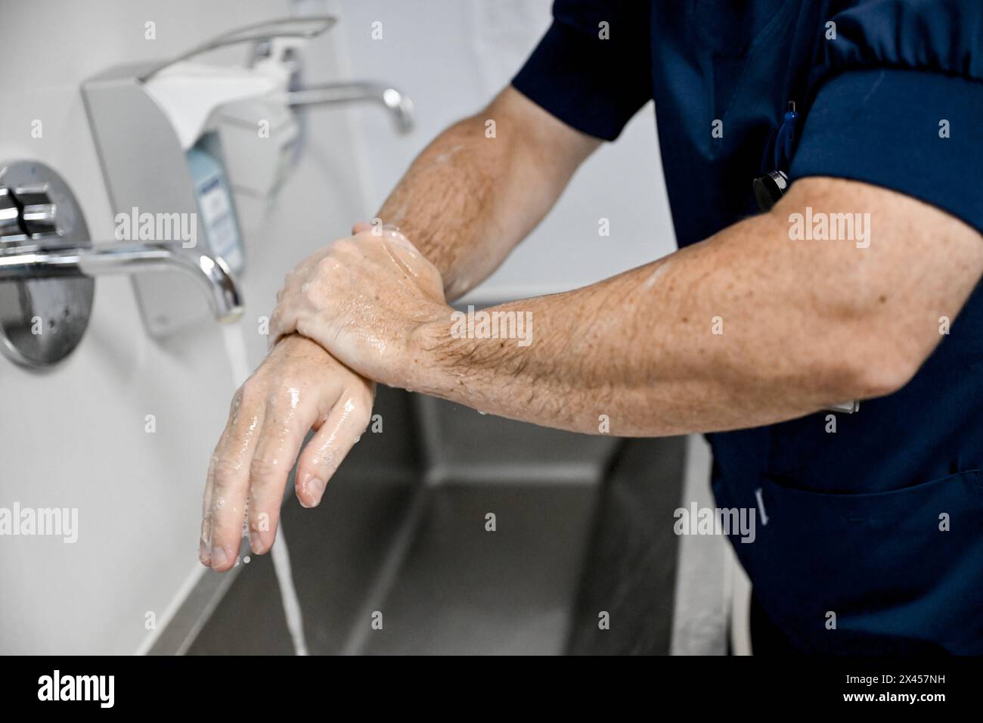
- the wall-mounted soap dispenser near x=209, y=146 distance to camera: 1145 millimetres
